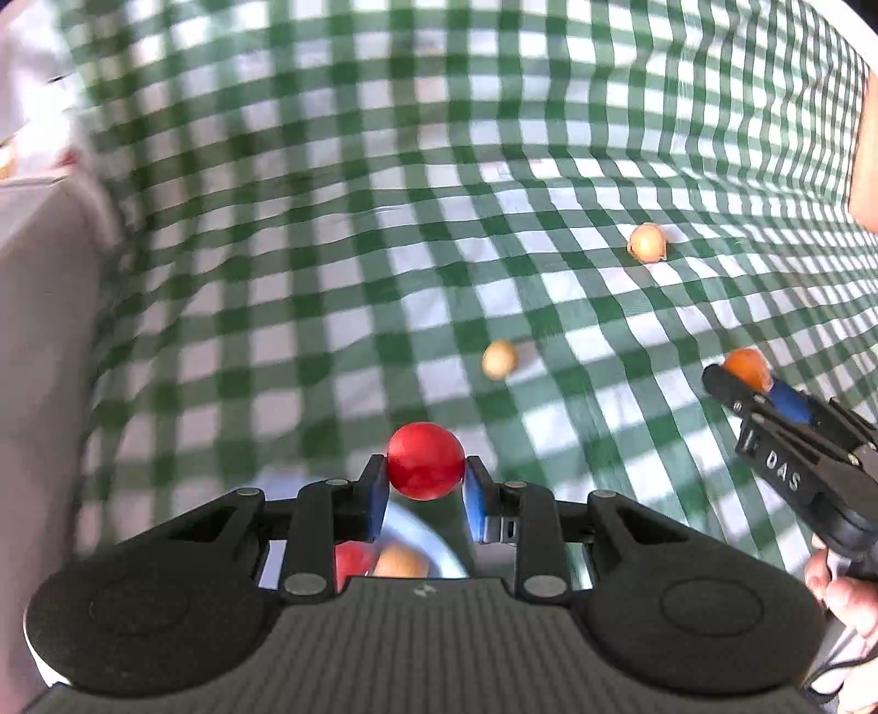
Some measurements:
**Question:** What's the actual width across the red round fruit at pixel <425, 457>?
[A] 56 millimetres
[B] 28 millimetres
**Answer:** B

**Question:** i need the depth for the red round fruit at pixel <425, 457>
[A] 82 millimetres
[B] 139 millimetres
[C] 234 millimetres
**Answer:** B

